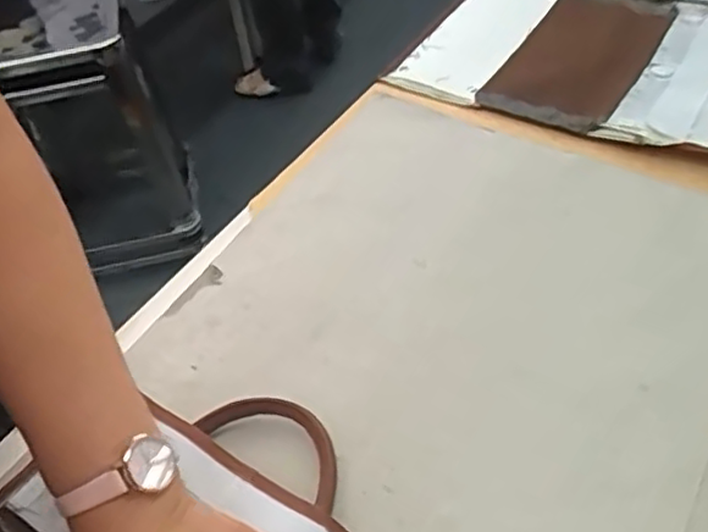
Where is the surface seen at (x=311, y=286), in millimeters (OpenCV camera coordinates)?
(-32, 16, 533)

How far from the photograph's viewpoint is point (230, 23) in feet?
6.79

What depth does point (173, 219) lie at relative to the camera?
1.62m

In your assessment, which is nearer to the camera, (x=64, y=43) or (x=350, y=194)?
(x=350, y=194)

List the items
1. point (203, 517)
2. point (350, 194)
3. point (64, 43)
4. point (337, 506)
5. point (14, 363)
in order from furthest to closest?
point (64, 43), point (350, 194), point (337, 506), point (203, 517), point (14, 363)

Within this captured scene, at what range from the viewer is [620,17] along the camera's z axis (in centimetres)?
76.5

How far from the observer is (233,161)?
79.55 inches

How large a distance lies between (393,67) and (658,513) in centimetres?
49.5

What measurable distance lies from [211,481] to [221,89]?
186.3cm

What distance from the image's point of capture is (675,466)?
1.343 feet

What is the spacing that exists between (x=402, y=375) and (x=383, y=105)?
300 mm

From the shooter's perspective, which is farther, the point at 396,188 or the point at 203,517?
the point at 396,188

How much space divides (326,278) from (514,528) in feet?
0.76

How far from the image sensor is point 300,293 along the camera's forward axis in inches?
20.74

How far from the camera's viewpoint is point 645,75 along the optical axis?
0.68 meters

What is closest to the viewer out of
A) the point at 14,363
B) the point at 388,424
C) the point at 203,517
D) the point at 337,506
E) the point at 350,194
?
the point at 14,363

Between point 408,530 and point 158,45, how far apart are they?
1.90 metres

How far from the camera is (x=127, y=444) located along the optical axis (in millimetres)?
342

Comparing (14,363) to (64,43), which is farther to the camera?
(64,43)

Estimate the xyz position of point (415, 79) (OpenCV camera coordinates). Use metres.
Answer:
(0.059, -0.178, 0.703)

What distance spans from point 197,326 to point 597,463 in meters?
0.28

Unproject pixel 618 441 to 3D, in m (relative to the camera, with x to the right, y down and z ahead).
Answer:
(0.161, 0.107, 0.426)

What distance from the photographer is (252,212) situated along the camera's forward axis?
0.58m
